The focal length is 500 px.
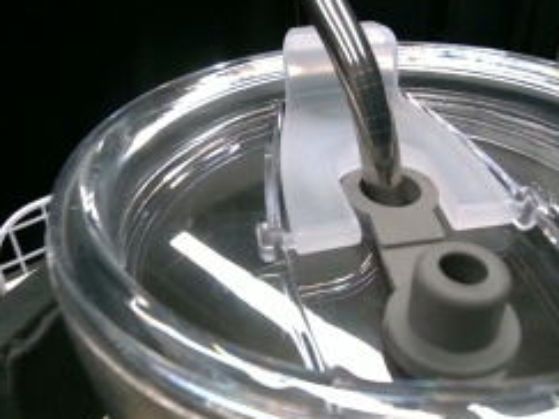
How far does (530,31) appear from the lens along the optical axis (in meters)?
1.788

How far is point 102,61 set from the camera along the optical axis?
135.4cm

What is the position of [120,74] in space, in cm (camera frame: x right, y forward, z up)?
(-42.7, 140.5, 36.7)

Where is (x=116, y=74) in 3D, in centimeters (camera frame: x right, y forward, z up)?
(-43.6, 139.6, 36.4)

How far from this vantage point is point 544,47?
1793 mm

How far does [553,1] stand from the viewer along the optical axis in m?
1.703

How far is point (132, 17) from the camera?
1.350 m

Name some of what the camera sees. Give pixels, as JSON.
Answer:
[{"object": "clear lid", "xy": [417, 279]}, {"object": "metal straw", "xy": [341, 42]}]

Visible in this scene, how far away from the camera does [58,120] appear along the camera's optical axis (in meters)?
1.354

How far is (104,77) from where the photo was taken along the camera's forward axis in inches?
54.19

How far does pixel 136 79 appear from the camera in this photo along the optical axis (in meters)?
1.439
